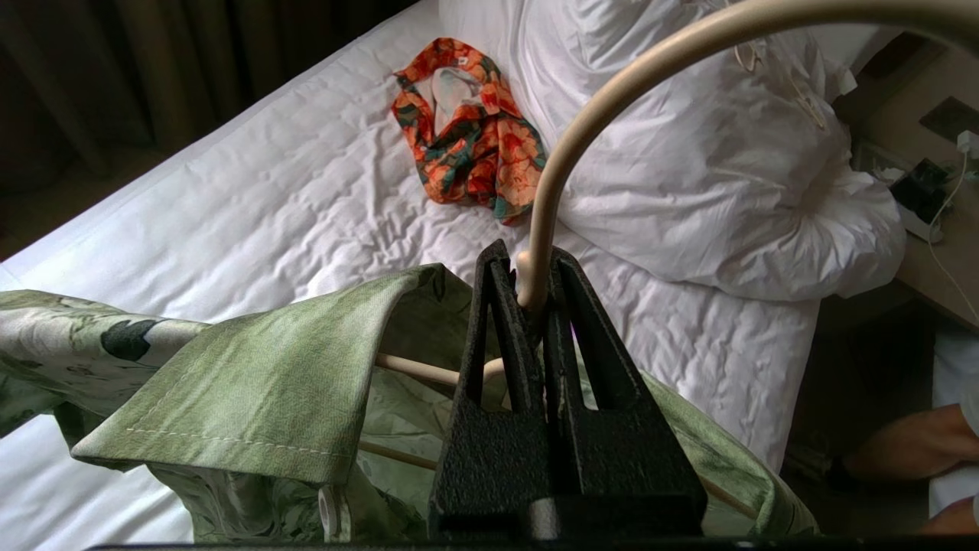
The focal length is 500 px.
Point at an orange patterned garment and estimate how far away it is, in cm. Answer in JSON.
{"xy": [474, 140], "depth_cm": 89.0}
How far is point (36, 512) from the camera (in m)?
0.559
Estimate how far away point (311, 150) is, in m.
0.918
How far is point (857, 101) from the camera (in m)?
1.431
